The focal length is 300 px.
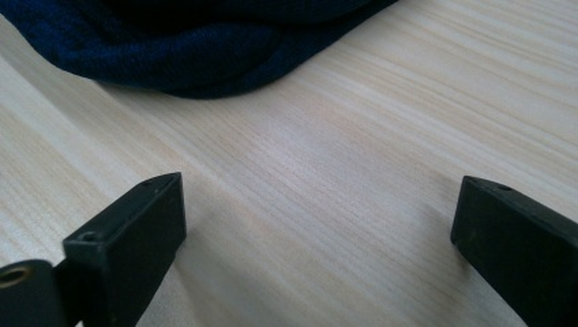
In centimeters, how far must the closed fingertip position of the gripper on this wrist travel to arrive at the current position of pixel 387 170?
3.0

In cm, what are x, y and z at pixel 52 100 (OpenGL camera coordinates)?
(-10.7, 2.9, -13.3)

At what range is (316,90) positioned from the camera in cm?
13.3

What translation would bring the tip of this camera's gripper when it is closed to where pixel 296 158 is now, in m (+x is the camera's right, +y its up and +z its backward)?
(-0.006, 0.008, -0.006)

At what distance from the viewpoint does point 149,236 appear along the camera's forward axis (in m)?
0.07

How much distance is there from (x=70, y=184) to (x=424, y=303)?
137 mm

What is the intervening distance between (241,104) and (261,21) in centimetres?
3.7

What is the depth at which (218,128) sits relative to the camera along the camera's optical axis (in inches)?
4.94

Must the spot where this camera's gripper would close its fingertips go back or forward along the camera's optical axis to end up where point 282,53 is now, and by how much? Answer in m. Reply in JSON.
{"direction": "forward", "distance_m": 0.022}

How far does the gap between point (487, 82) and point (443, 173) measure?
2.11 inches

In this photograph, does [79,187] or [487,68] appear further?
[487,68]

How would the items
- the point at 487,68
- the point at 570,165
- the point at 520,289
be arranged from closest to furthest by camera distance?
the point at 520,289 → the point at 570,165 → the point at 487,68

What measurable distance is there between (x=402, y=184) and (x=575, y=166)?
6.8cm

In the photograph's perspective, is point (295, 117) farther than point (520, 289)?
Yes

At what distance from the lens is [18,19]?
13.0cm

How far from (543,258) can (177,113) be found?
0.13 meters

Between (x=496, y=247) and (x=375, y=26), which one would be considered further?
(x=375, y=26)

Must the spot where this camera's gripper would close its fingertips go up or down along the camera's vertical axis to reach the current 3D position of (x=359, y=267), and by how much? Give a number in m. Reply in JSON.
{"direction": "down", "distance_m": 0.029}

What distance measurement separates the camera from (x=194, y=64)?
12.2 cm

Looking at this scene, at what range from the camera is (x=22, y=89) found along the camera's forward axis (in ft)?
0.45

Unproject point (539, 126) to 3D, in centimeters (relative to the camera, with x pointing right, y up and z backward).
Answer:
(10.5, 1.6, -12.3)

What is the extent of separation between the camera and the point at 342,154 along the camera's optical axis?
0.390 ft

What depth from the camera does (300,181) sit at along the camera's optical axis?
11.4cm

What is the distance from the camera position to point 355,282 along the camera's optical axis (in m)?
0.10

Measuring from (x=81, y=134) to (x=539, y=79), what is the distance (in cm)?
20.4

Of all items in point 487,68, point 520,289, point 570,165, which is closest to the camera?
point 520,289

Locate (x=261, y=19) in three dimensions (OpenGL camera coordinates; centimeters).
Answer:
(-1.2, 6.2, -12.8)
